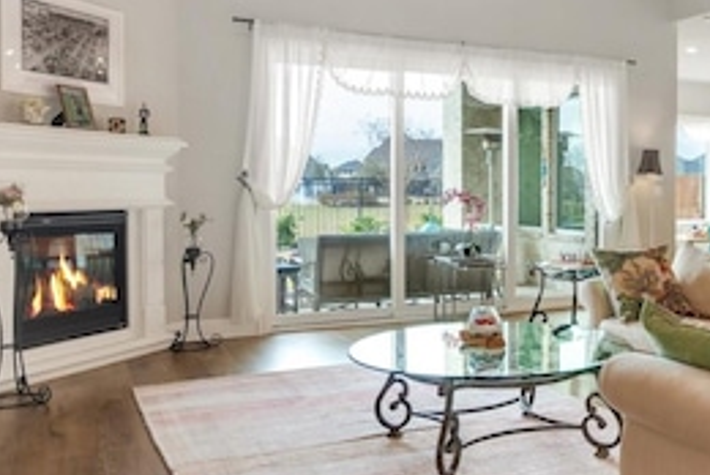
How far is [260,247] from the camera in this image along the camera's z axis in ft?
22.2

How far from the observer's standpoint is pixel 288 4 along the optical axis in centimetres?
677

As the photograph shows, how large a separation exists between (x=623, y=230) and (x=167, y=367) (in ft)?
14.5

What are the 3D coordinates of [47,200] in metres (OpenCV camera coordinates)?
(-1.72, -0.24, 5.59)

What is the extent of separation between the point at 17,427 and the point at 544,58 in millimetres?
5009

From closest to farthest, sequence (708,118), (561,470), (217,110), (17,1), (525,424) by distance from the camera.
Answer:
(561,470) < (525,424) < (17,1) < (217,110) < (708,118)

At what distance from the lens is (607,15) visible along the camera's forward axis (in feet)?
25.7

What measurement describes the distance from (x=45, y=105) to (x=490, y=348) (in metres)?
3.38

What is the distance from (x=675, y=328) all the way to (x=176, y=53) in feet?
15.8

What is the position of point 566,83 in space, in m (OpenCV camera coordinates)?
(1.95, -1.43, 7.70)

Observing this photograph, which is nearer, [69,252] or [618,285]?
[618,285]

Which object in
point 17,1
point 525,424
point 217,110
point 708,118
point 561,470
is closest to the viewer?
point 561,470

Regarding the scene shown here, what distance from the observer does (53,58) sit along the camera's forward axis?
5.80m

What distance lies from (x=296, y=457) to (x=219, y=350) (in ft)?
8.03

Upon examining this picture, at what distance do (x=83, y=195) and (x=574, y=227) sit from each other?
4.36 meters

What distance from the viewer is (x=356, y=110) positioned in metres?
7.12

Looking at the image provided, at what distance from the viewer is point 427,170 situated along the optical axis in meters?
7.40

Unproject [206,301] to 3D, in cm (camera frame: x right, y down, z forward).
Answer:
(-101, 44, 677)

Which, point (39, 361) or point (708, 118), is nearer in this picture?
point (39, 361)

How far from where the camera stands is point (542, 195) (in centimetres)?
788

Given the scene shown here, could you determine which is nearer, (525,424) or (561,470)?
(561,470)

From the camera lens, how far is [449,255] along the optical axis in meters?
7.46

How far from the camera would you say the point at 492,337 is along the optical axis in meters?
3.83
